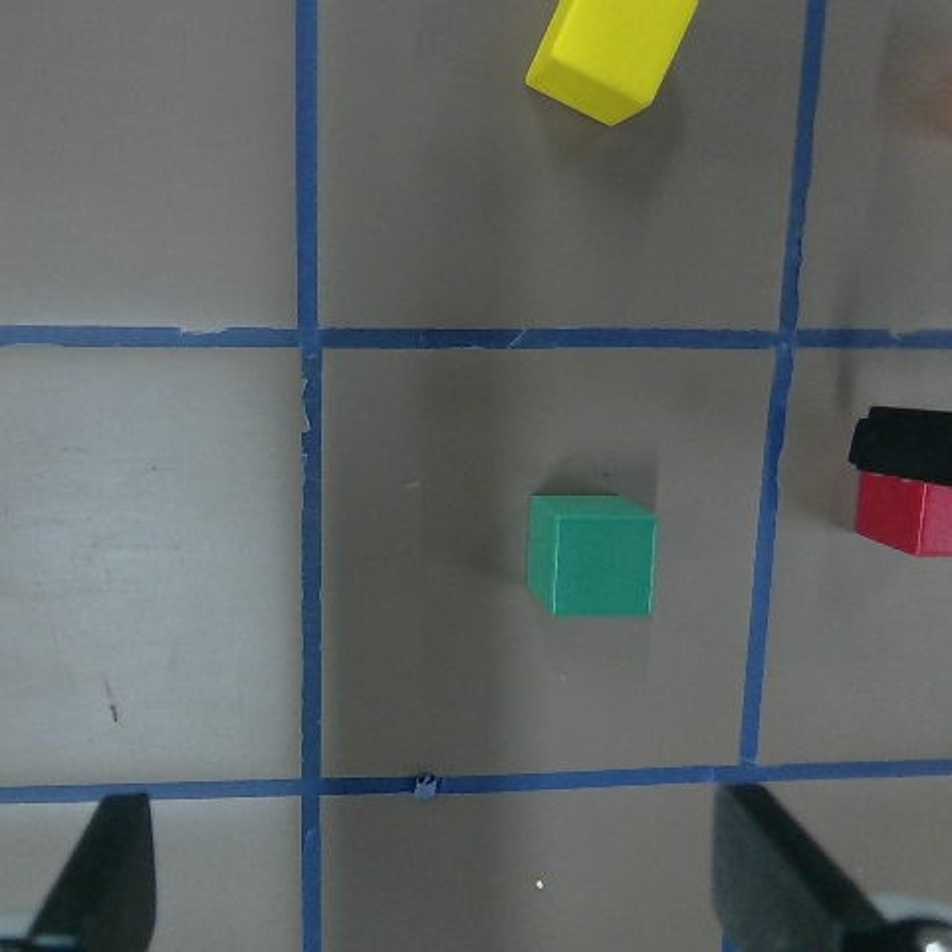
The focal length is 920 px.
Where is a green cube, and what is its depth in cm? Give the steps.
Position in the image: (594, 544)
Edge pixels: (528, 556), (655, 556)
Size in pixels = 655 - 528 = 127 px
Real size ≈ 6.1 cm
Distance from the camera = focal length * real size / size in pixels = 920 * 6.1 / 127 = 44.2 cm
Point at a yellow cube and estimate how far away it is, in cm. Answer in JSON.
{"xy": [601, 60], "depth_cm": 38.8}
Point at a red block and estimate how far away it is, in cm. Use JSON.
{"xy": [915, 516], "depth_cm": 43.6}
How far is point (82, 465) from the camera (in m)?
0.452
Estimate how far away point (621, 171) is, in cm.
44.4
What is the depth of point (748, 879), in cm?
13.1
